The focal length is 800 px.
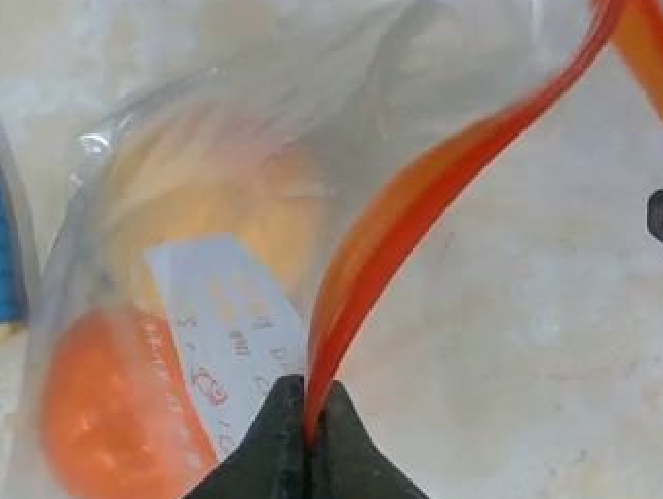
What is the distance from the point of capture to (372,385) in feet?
1.129

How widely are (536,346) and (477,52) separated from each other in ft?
0.427

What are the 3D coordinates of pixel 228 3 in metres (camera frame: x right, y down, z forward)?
(-0.045, -0.107, 0.356)

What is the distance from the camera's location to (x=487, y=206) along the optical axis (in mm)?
352

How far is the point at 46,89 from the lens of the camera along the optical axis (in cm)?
35.0

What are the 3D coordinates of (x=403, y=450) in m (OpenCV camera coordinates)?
(0.031, 0.087, 0.342)

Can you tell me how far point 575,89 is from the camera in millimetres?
358

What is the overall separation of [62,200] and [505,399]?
0.690ft

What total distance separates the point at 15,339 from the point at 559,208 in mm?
243

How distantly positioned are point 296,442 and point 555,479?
0.868ft

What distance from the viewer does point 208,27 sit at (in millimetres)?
355

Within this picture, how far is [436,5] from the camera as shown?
35.7 cm

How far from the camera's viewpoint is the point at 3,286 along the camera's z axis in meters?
0.321

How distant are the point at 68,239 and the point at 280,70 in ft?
0.379

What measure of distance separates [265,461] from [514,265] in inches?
10.42

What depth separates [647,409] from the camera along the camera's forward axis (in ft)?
1.139

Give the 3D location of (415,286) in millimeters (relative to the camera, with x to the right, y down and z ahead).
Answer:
(36, 16, 348)

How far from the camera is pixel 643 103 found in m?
0.358
